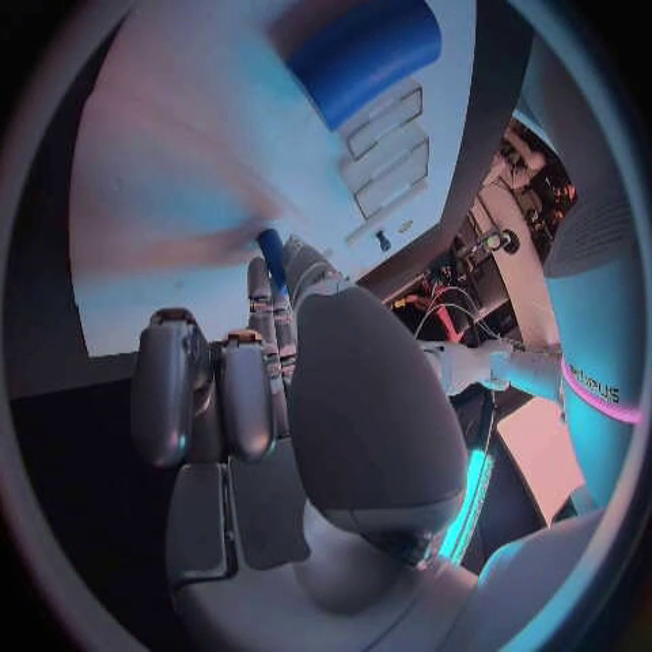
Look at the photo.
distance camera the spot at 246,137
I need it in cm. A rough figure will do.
7 centimeters.
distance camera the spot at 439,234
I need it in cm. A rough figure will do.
36 centimeters.
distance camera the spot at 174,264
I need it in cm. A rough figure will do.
10 centimeters.
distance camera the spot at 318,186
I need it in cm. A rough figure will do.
12 centimeters.
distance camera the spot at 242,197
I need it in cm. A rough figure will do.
10 centimeters.
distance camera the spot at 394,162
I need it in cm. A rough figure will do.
11 centimeters.
